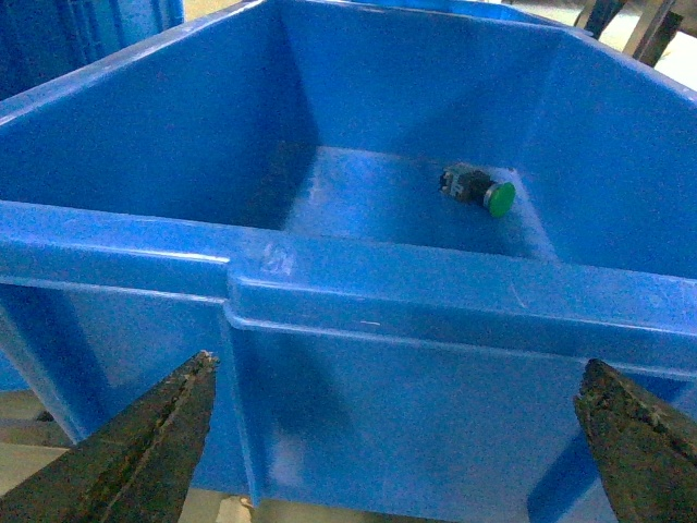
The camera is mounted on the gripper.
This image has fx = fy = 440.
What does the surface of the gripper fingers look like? It is dark with a rough, ridged or speckled texture.
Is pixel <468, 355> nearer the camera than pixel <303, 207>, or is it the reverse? Should be pixel <468, 355>.
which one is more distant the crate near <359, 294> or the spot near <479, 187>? My answer is the spot near <479, 187>.
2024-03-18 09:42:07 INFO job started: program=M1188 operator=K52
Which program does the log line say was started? Program M1188
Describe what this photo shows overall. A large open plastic bin fills most of the view, with a small cylindrical part lying on its floor. Two dark gripper fingers reach in from the lower corners, and another container is partly visible behind on the left.
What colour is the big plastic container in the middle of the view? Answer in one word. Blue
